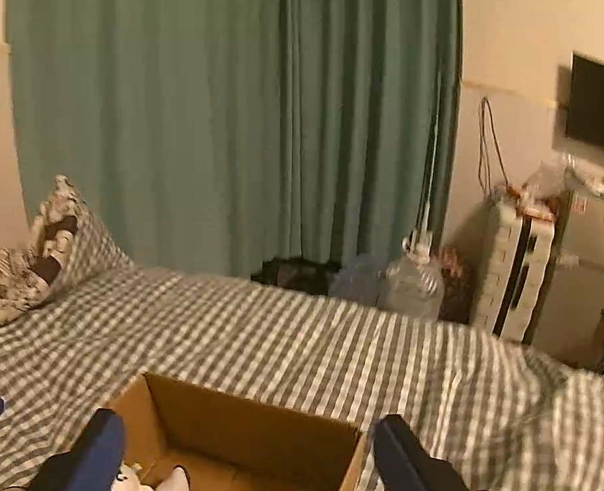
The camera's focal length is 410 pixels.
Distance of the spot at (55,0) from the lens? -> 0.74 m
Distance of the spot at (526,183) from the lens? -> 1.82 m
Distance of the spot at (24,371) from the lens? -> 0.44 m
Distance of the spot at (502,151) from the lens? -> 1.86 m
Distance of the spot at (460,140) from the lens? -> 1.94 m
